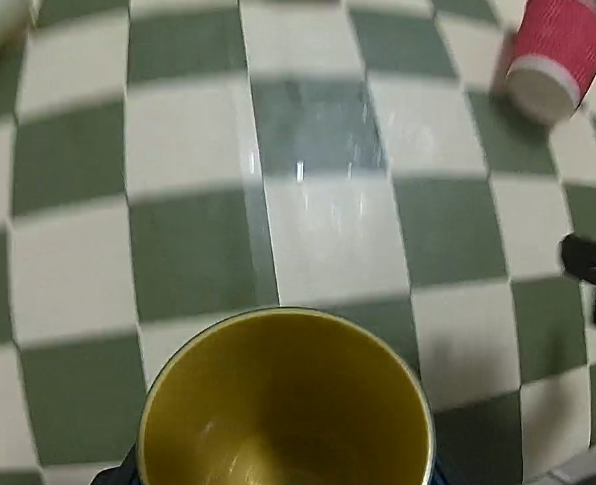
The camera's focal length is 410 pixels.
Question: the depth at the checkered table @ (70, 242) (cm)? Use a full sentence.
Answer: The distance between the lens and the checkered table @ (70, 242) is 20.8cm.

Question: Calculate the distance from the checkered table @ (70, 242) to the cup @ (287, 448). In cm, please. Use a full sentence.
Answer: As the crow flies, the checkered table @ (70, 242) to the cup @ (287, 448) is 16.9cm.

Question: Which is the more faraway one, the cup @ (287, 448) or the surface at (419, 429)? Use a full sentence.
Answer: Between the cup @ (287, 448) and the surface at (419, 429), the greater distance from the camera belongs to the cup @ (287, 448).

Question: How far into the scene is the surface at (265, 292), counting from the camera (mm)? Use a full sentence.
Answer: The z-distance from the camera to the surface at (265, 292) is 220mm.

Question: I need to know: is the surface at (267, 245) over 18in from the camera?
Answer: No.

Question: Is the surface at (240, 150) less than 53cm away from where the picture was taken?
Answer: Yes.

